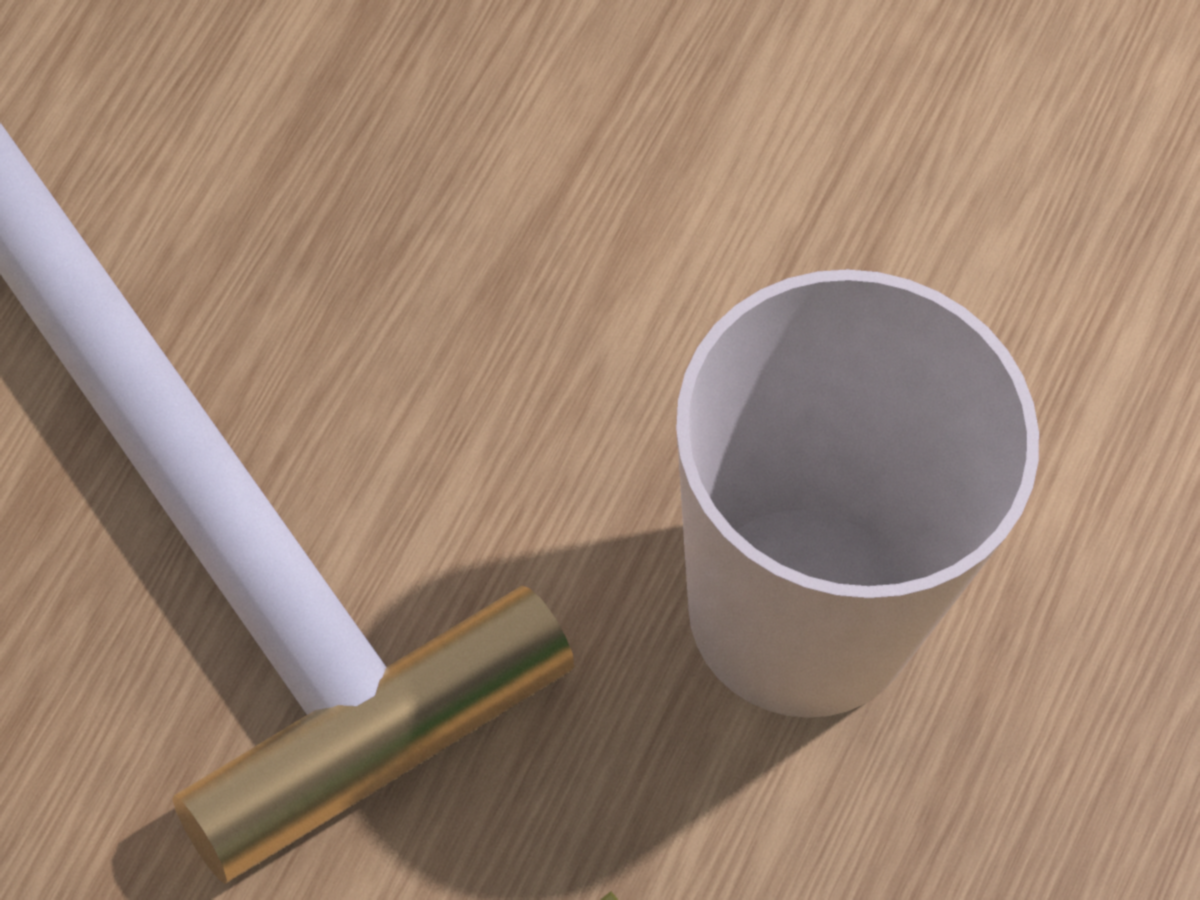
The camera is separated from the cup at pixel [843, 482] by 1003 millimetres.
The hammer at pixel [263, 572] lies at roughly 974 millimetres from the camera.
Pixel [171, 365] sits 1006 millimetres from the camera.
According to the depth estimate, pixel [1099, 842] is 985 millimetres from the camera.
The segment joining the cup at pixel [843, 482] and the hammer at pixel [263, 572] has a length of 161 millimetres.
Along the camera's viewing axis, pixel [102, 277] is 1014 millimetres out.
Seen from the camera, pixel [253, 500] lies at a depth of 986 millimetres.
